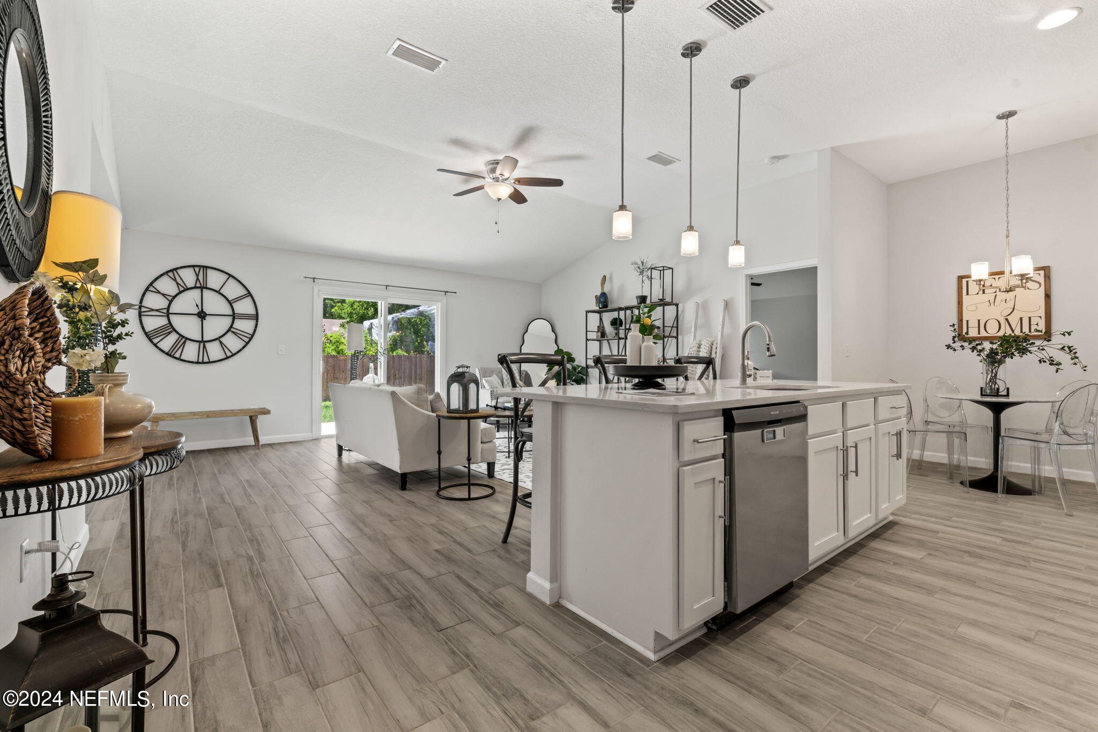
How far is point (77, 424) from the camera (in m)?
1.091
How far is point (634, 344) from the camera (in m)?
2.270
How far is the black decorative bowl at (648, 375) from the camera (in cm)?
217.8
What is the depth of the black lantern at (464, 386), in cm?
392.6
